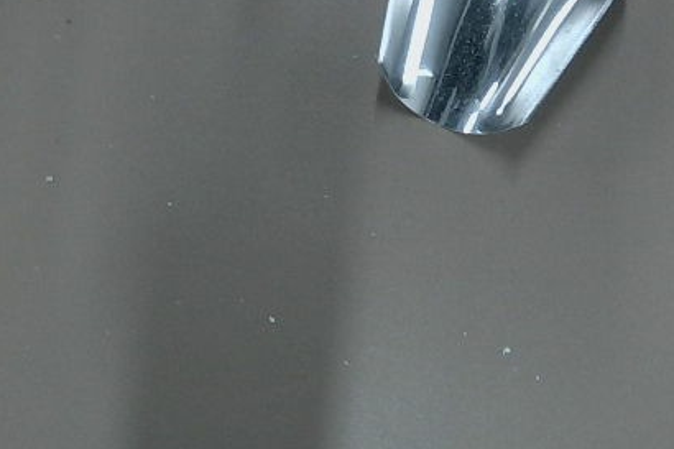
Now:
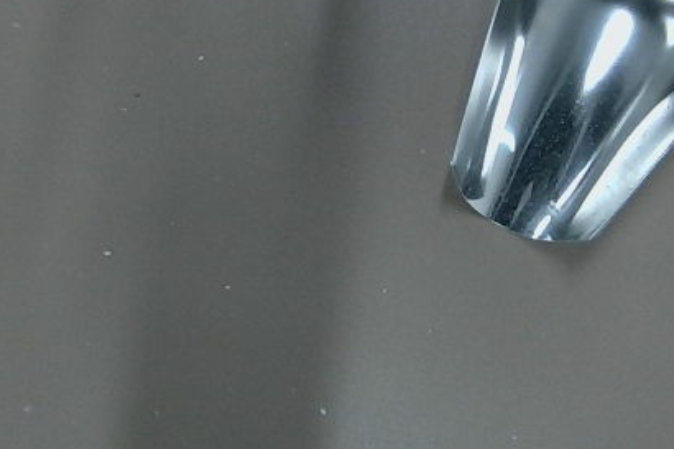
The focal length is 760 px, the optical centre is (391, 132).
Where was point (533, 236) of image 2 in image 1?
[465, 131]
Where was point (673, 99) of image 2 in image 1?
out of view
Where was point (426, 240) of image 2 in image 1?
[363, 145]
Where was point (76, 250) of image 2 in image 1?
[19, 178]
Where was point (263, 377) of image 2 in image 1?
[210, 290]
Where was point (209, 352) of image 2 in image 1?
[155, 269]
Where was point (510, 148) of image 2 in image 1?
[437, 45]
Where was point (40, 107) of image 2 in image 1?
out of view
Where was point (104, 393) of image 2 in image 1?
[55, 316]
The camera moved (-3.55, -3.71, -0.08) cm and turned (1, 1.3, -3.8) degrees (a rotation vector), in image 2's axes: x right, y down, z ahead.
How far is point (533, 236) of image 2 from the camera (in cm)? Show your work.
Match in image 1: (465, 131)
Lens distortion: small
Without the rotation = (465, 131) rotated by (-1, -1.3, 3.8) degrees = (447, 149)
Disparity in y = 149 - 236 = -87 px
Pixels from centre = 149 - 132 = 17 px
Depth = (focal length * move down - pixels from centre * move ahead) / disparity = (760 * (-3.71) - 17 * (-0.08)) / (-87) = (-2819.6 - (-1.36)) / (-87) = -2818.24 / (-87) = 32.4 cm
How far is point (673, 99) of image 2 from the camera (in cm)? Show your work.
Match in image 1: out of view, so can't triangulate
Depth ≈ 30.8 cm
